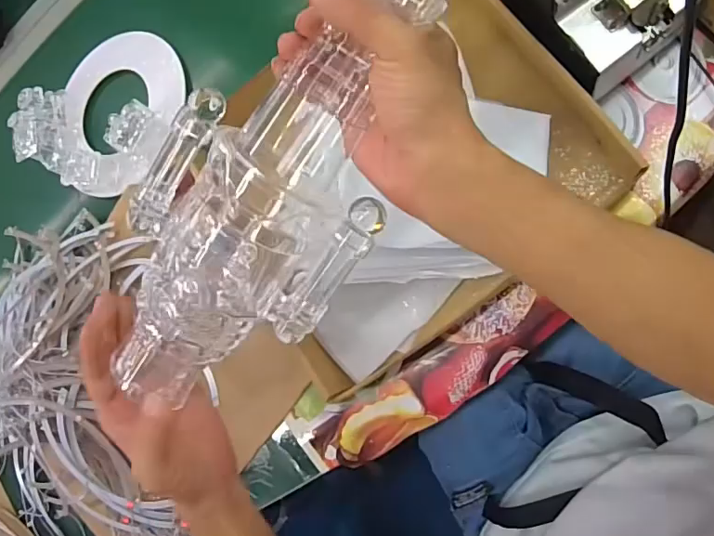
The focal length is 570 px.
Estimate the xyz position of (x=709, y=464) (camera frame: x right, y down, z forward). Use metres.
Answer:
(0.265, 0.166, 0.362)

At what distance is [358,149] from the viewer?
11.38 inches

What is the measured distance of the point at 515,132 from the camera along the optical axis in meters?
0.438

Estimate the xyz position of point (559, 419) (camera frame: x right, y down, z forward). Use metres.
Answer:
(0.212, 0.168, 0.571)

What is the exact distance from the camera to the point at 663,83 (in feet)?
1.398

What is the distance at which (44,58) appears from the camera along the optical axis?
2.134 feet

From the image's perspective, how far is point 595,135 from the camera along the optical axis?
16.78 inches

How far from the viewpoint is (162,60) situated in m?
0.571

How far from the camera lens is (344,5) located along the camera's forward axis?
0.239 m

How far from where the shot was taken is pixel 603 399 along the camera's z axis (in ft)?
1.562

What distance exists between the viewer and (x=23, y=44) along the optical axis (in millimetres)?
645

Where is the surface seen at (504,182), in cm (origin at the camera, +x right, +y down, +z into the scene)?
(7.0, -3.9, 26.2)
